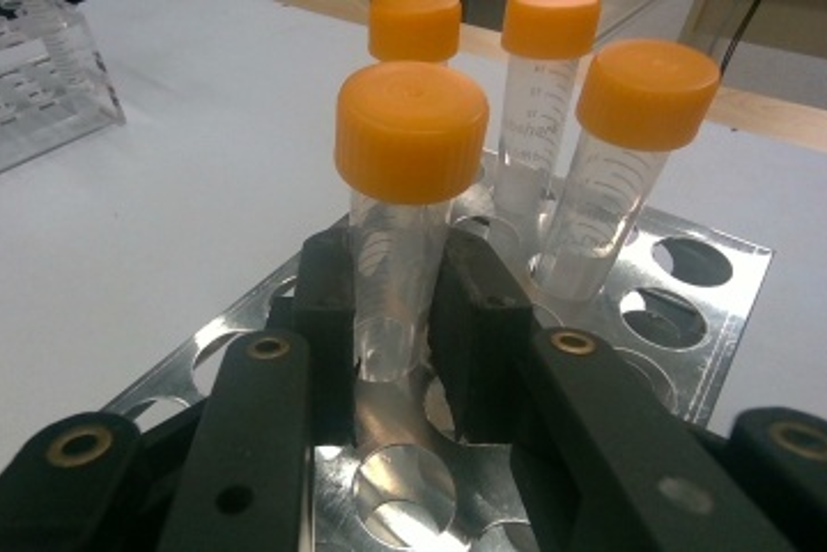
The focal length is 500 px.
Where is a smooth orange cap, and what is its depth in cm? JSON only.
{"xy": [550, 26], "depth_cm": 11.0}
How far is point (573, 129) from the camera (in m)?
0.31
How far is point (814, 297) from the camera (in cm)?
21.1
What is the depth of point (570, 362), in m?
0.07
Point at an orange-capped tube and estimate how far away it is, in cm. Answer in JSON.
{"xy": [651, 79], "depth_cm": 8.3}
